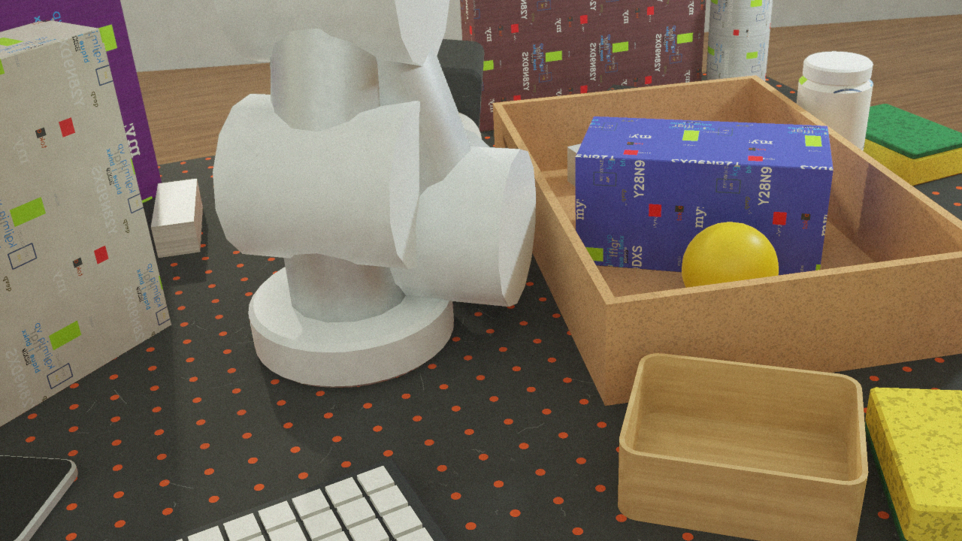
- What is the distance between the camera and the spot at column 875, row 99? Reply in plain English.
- The spot at column 875, row 99 sits about 2829 millimetres away.
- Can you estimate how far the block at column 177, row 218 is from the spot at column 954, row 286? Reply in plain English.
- I get 602 millimetres.
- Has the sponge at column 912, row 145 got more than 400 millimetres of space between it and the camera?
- Yes
